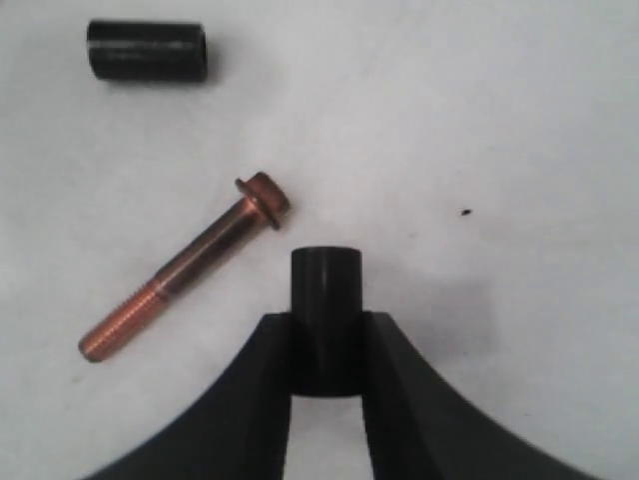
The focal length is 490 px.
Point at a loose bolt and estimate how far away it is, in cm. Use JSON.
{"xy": [186, 281], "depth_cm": 14.3}
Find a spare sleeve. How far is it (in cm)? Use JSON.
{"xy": [147, 49], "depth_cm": 14.8}
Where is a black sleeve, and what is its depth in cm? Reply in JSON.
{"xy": [327, 275], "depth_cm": 11.5}
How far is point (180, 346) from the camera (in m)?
0.149
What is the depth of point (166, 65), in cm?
15.0
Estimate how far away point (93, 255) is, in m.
0.151
